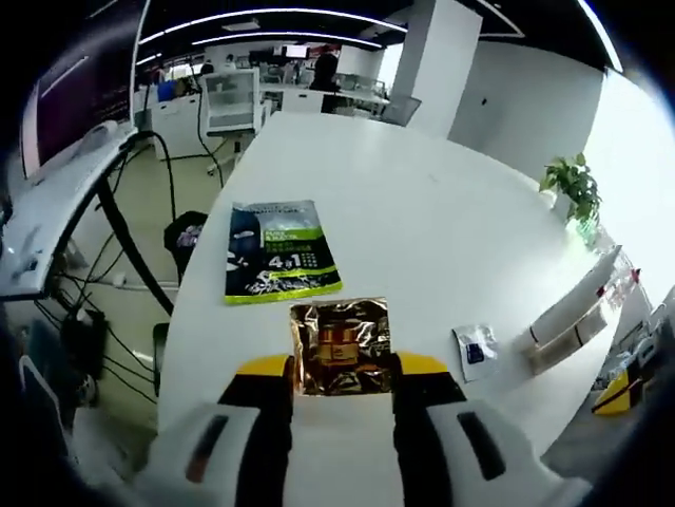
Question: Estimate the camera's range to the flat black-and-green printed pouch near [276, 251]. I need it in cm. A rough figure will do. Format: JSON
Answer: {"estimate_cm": 24}

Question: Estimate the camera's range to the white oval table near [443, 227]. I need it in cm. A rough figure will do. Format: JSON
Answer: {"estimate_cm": 34}

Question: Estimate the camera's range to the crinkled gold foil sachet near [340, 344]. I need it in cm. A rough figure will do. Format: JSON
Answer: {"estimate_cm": 11}

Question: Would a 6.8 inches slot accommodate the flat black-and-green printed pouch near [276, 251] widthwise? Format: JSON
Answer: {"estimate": true}

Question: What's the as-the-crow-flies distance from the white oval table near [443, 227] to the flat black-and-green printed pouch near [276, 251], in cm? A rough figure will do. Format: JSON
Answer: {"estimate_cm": 27}

